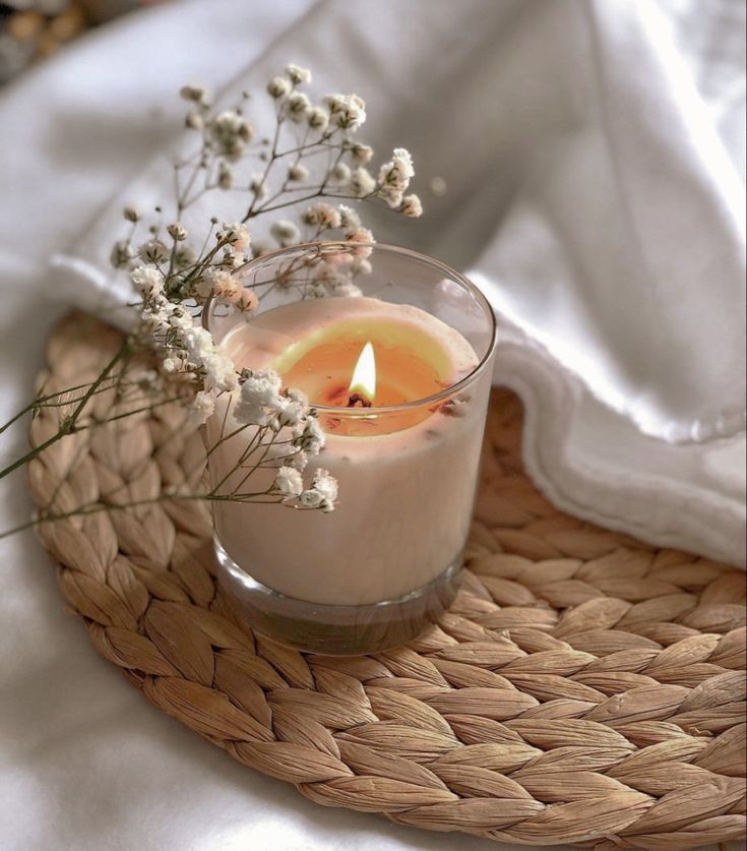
For the glass candle holder, the width is 0.07 meters.
The range from the camera to the glass candle holder is 0.44 meters.
